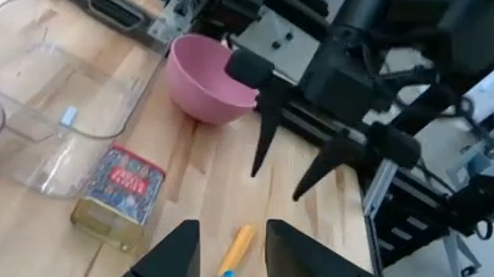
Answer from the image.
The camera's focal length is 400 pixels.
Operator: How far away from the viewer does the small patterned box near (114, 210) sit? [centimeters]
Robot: 35.4cm
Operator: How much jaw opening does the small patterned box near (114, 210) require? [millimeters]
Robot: 63mm
